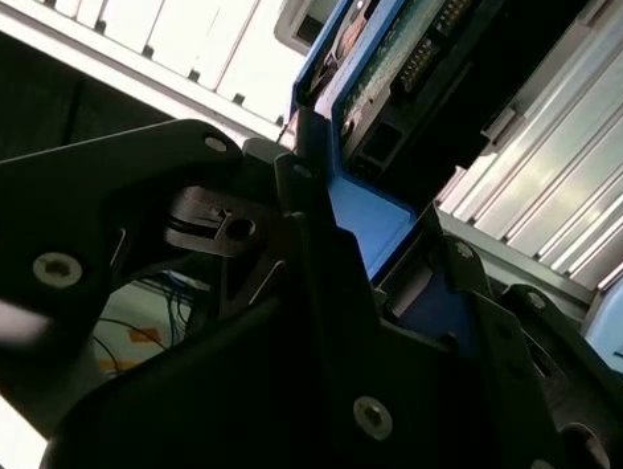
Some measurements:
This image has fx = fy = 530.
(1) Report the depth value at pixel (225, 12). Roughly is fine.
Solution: 39 centimetres.
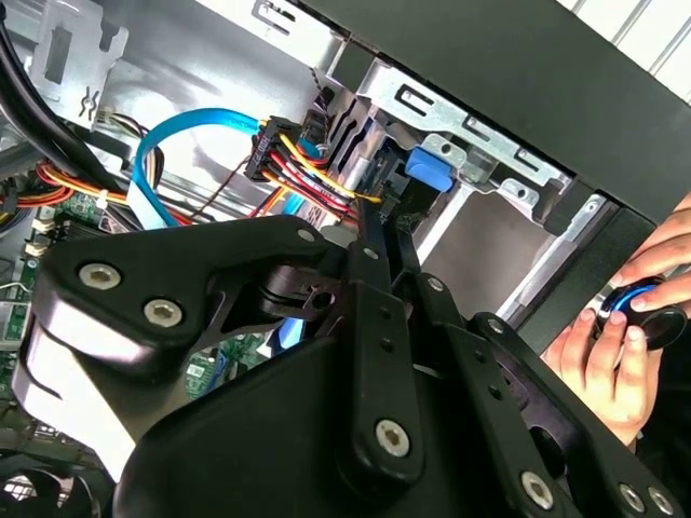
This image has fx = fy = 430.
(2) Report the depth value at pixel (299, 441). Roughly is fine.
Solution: 6 centimetres.
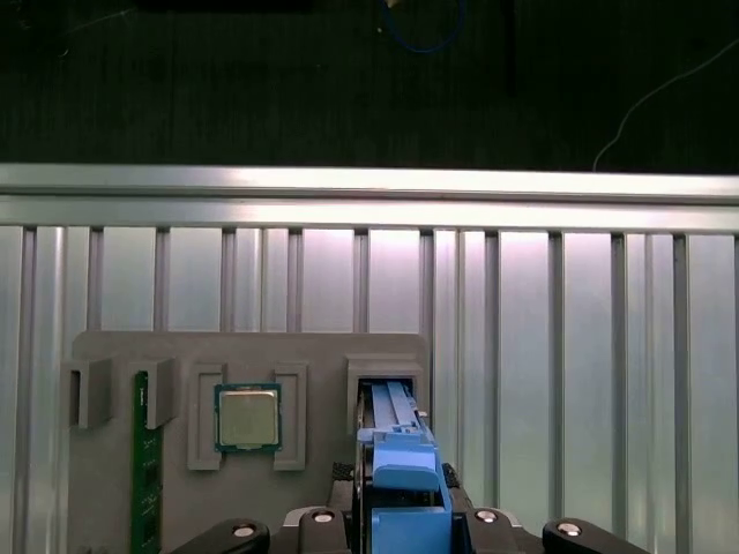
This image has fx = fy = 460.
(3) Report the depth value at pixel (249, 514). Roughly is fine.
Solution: 26 centimetres.
